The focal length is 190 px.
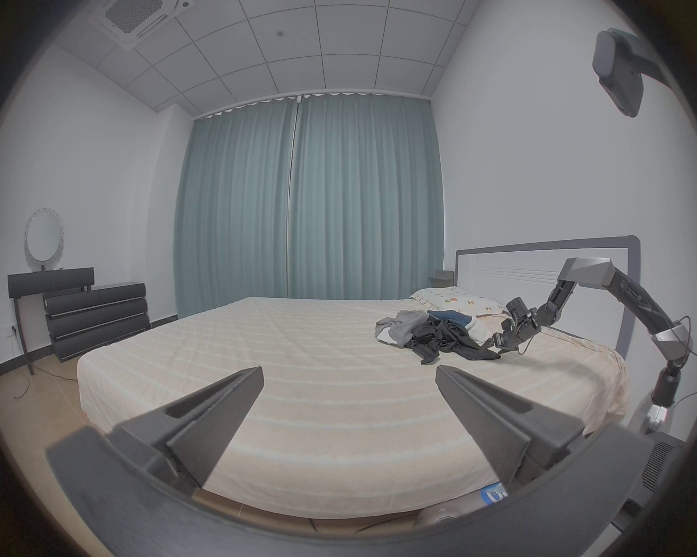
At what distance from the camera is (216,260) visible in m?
1.944

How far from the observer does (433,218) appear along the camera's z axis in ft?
6.334

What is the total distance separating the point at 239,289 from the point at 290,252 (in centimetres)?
74.9

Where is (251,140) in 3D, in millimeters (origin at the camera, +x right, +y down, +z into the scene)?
(-1174, -1681, 1817)

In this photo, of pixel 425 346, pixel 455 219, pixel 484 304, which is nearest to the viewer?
pixel 425 346

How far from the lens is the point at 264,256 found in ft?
6.349

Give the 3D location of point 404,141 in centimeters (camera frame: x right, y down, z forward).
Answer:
(65.9, -159.1, 183.9)

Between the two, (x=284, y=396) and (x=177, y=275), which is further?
(x=177, y=275)

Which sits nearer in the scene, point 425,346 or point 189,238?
point 425,346

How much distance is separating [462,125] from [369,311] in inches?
74.91

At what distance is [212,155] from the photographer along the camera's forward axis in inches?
71.83

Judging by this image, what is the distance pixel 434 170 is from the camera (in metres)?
1.865

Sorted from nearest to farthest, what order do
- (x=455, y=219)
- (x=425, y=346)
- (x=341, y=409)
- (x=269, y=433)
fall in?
(x=269, y=433) < (x=341, y=409) < (x=425, y=346) < (x=455, y=219)

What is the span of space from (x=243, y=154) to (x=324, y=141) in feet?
3.261

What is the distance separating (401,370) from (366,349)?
172 mm

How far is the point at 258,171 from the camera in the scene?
1855 mm

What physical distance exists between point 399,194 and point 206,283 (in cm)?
246.7

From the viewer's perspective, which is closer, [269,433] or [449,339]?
[269,433]

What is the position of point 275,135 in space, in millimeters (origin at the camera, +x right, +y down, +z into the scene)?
(-859, -1688, 1817)

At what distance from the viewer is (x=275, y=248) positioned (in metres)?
1.929

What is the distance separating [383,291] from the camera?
1978 mm

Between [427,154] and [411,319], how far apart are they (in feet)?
6.757

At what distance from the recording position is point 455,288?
1526 millimetres
